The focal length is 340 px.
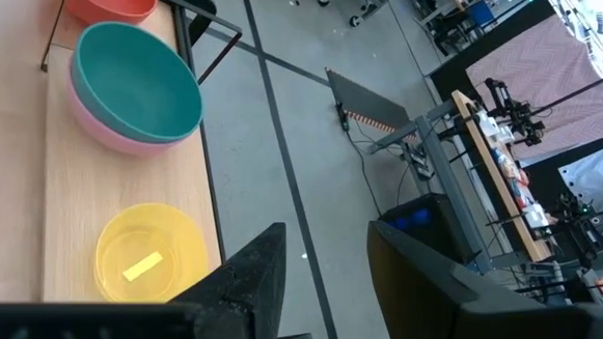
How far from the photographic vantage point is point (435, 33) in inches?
232.30

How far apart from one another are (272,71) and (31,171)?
212.8 cm

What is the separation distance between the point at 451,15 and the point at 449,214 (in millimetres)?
4750

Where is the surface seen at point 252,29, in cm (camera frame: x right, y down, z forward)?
(-35.7, -101.6, 243.7)

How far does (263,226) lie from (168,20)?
1217mm

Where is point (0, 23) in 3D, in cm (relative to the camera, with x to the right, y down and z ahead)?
(-38.5, -18.7, 41.8)

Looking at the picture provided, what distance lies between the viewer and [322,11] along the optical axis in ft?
11.37

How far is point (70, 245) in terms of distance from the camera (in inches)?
12.96

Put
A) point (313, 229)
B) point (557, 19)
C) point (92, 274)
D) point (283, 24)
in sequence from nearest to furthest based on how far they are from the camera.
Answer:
point (92, 274) → point (313, 229) → point (283, 24) → point (557, 19)

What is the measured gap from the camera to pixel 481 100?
2651 mm

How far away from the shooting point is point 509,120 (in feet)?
8.48

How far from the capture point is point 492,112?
256.0cm

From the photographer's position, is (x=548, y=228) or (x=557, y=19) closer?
(x=548, y=228)

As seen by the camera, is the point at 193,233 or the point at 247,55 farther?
the point at 247,55

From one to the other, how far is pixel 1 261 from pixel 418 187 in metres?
2.61

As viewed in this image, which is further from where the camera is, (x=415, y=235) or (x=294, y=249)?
(x=415, y=235)

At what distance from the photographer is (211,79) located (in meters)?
1.92

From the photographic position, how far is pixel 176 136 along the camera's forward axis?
36.6 centimetres

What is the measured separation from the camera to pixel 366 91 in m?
3.31

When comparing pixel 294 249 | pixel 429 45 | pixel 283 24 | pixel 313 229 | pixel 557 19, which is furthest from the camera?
pixel 429 45

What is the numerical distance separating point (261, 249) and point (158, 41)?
0.42m

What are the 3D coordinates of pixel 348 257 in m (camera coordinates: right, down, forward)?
(0.286, 0.544, 2.053)

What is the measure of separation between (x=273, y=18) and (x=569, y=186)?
3369 mm
